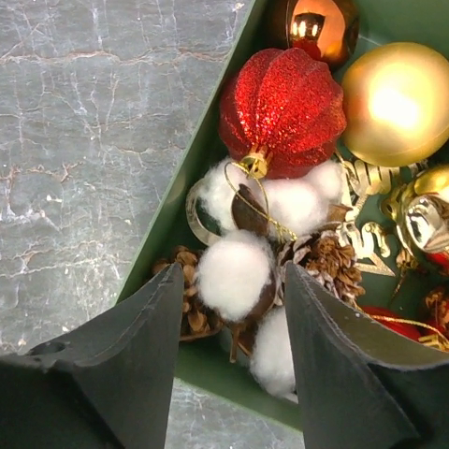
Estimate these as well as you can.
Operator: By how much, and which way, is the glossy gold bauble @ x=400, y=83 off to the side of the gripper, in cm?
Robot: Right by 7.2 centimetres.
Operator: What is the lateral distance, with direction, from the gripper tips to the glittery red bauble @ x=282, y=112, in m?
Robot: Right by 0.018 metres.
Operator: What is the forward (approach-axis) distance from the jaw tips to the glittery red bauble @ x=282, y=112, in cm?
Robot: 5.2 centimetres.
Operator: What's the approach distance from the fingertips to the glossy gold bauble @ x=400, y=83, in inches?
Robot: 3.0 inches.
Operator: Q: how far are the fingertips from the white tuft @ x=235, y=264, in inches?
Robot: 0.5 inches.
